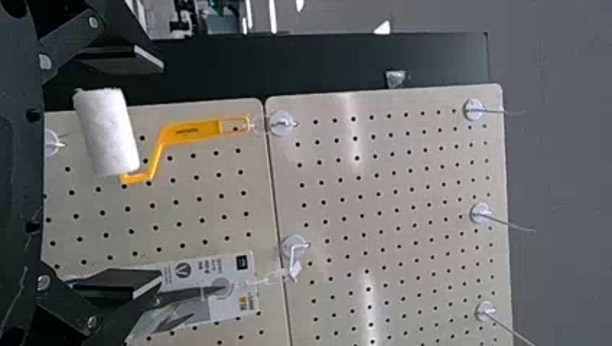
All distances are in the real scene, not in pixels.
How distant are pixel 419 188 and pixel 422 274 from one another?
0.141 m

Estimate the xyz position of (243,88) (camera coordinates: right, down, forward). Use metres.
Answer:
(-0.090, -0.119, 0.446)

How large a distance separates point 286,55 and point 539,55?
1.968m

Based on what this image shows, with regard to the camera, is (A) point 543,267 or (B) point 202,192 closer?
(B) point 202,192

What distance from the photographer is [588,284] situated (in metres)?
1.902

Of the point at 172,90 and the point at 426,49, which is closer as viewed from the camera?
the point at 172,90

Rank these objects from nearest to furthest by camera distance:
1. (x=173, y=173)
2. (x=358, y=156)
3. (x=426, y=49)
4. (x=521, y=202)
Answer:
(x=173, y=173) < (x=358, y=156) < (x=426, y=49) < (x=521, y=202)

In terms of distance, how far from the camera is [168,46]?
1.369 ft

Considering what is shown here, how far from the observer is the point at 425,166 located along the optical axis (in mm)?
490

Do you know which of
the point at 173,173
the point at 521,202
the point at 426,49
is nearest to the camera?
the point at 173,173

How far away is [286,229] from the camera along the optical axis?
1.451 ft

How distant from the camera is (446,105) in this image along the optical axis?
0.493 meters

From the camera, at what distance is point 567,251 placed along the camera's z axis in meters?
1.863

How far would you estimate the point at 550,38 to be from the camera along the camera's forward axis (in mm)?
1793

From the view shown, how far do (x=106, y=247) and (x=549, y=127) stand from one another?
7.276ft

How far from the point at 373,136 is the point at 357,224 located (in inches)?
5.26

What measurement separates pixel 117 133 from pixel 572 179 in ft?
7.755

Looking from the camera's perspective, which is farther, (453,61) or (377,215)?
(453,61)

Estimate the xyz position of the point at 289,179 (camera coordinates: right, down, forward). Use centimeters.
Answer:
(-2.4, 1.1, 43.9)

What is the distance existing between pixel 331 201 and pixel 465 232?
0.242 meters

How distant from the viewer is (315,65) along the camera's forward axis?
0.469 m

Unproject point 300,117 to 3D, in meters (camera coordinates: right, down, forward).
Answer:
(-0.008, -0.076, 0.437)

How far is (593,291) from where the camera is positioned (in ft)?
6.275
